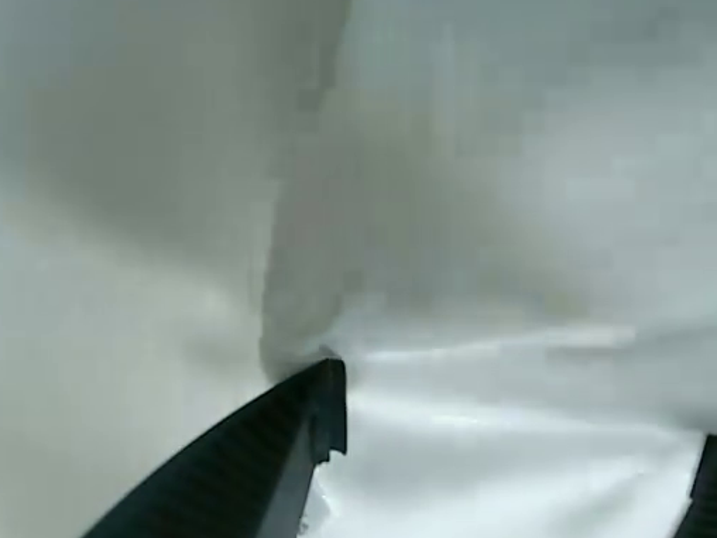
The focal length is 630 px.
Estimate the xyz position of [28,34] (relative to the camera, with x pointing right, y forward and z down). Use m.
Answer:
(-0.054, 0.107, -0.038)

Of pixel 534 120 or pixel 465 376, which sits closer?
pixel 534 120

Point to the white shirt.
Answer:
[520,490]

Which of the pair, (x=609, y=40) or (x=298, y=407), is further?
(x=298, y=407)

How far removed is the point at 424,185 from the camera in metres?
0.118

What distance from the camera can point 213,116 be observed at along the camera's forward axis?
0.110m

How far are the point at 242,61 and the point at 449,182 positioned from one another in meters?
0.041

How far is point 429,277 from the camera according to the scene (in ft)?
0.437

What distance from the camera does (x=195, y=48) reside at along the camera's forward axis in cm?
10.4

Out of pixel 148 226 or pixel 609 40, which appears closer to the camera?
pixel 609 40

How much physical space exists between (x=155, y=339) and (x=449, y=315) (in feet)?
0.208

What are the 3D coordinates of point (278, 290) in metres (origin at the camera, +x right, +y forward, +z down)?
(-0.017, 0.134, 0.004)

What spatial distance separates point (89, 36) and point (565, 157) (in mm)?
81

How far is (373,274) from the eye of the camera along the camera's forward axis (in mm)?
135

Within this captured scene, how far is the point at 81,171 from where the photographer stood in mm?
119

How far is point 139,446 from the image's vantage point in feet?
0.512

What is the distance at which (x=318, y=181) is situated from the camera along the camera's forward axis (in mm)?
118
